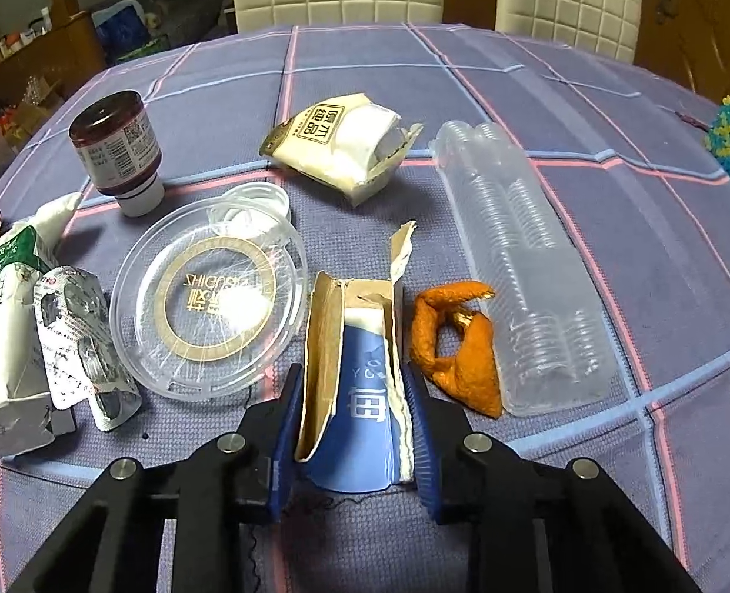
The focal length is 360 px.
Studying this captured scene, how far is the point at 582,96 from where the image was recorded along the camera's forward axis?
0.965ft

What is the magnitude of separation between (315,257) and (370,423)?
0.255 ft

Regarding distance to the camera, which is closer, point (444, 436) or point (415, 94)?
point (444, 436)

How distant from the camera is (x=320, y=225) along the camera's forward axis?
0.173m

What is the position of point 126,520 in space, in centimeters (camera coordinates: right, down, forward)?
(-4.4, 4.3, 4.7)

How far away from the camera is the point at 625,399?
0.121 m

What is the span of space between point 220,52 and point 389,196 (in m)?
0.353

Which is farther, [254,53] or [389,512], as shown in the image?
[254,53]

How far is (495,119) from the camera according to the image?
240 millimetres

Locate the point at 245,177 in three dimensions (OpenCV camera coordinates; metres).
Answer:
(-0.070, -0.069, 0.195)

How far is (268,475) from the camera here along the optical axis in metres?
0.067

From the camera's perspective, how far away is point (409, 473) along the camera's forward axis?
4.26 inches

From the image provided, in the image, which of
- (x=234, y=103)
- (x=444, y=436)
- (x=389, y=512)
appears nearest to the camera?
(x=444, y=436)

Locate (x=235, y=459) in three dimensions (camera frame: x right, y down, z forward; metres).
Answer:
(-0.028, 0.036, 0.069)

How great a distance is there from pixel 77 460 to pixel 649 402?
0.245 metres

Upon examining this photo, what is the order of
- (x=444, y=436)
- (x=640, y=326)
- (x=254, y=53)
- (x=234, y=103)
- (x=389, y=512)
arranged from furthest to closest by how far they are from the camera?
1. (x=254, y=53)
2. (x=234, y=103)
3. (x=640, y=326)
4. (x=389, y=512)
5. (x=444, y=436)

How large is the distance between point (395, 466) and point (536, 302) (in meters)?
0.077

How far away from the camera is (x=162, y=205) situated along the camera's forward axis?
184 millimetres

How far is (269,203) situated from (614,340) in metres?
0.175

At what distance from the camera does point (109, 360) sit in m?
0.112

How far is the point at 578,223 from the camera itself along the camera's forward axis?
0.587 feet

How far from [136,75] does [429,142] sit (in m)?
0.410

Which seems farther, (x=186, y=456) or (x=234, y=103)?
(x=234, y=103)
